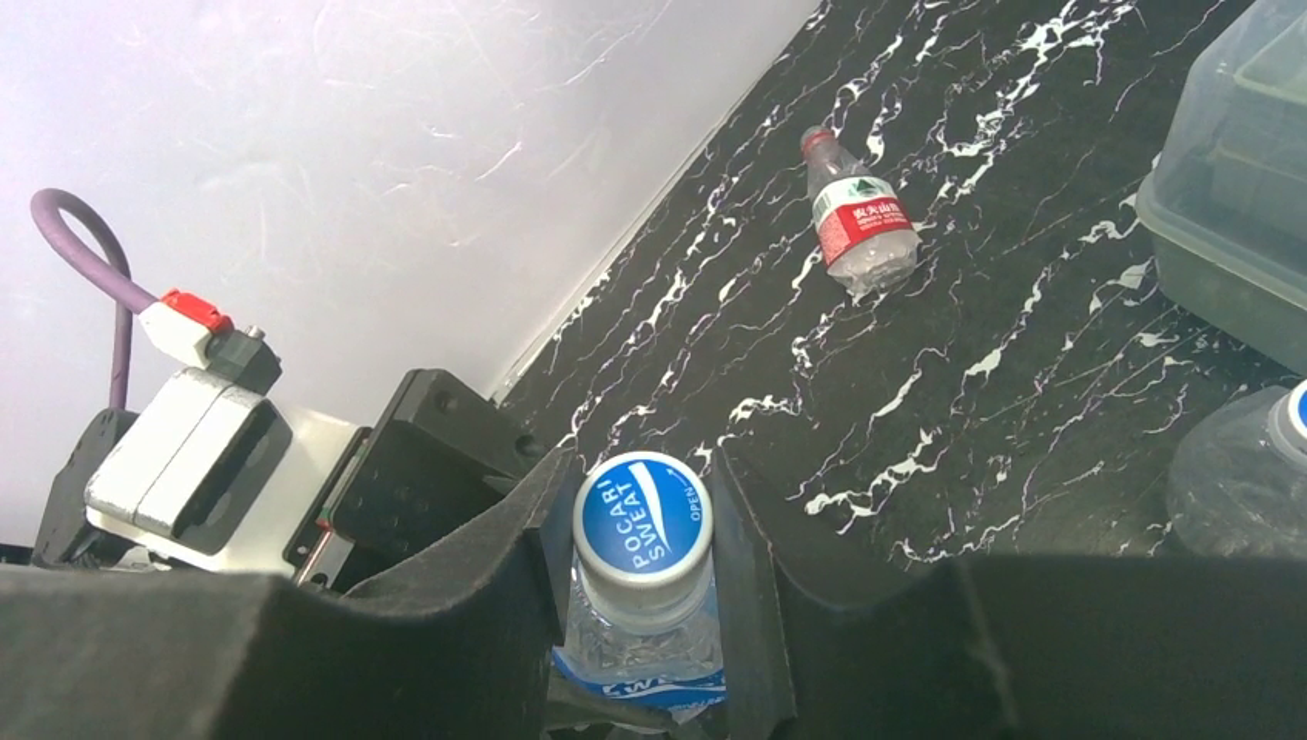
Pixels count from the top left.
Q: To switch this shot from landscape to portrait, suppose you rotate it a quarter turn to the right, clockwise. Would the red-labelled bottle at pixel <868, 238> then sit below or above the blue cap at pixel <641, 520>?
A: below
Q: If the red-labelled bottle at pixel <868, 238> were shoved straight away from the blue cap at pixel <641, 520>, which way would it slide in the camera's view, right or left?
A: right
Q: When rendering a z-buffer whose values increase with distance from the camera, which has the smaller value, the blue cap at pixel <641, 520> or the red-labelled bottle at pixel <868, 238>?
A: the blue cap
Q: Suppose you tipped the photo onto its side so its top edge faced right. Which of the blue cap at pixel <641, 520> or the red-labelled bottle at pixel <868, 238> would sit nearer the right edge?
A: the red-labelled bottle
